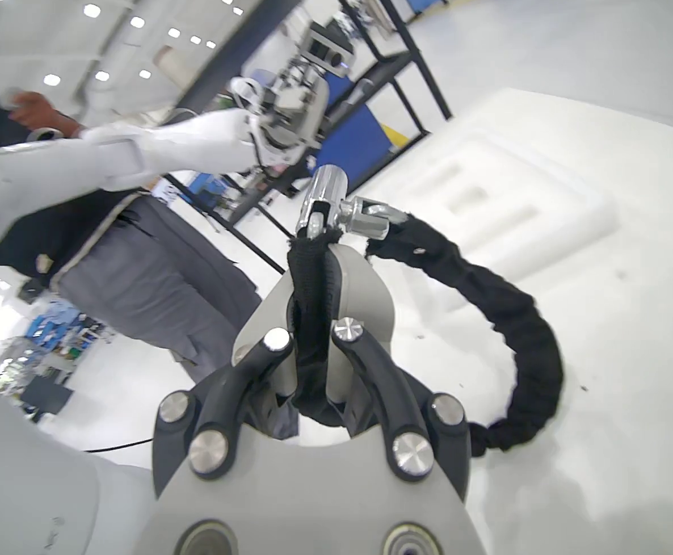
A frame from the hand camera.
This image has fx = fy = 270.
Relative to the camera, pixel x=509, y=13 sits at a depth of 225.8cm.
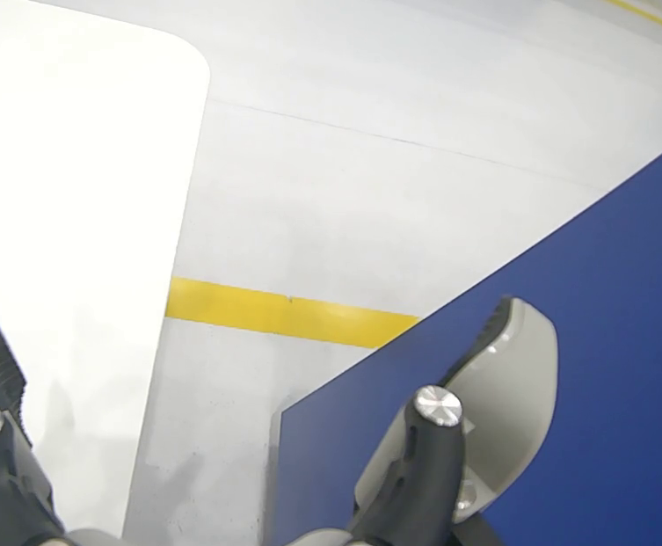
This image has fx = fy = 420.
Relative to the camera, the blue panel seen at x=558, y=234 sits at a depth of 29.0cm.
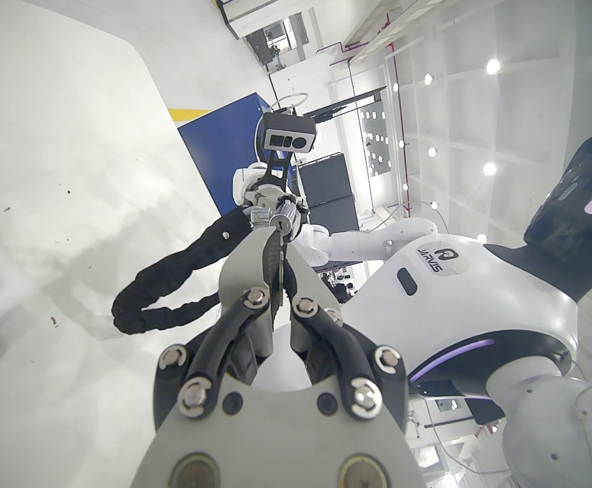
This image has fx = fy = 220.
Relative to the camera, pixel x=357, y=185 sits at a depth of 643.2cm.
